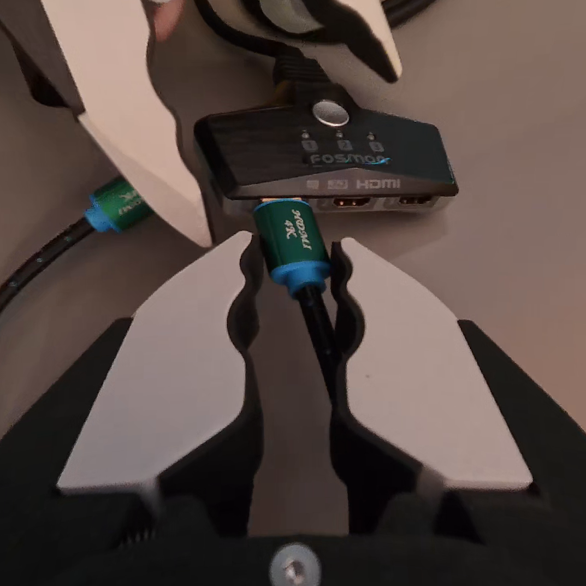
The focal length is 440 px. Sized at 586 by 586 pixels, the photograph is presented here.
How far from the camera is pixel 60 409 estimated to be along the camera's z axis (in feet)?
0.251

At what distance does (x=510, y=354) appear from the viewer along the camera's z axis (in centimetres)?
16.2

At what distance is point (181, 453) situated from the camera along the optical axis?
0.227 feet

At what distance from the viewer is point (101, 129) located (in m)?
0.129

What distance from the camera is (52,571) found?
0.187 ft

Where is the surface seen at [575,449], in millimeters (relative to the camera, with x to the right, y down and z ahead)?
(44, 24, 69)

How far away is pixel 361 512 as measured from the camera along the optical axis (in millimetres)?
155

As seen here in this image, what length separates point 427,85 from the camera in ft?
0.660

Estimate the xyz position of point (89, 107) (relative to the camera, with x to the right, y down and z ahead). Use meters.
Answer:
(-0.059, -0.055, 0.126)

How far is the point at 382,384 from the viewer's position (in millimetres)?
80

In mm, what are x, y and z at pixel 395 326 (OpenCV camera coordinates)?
(22, 7, 93)

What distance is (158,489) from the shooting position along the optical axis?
6.6cm
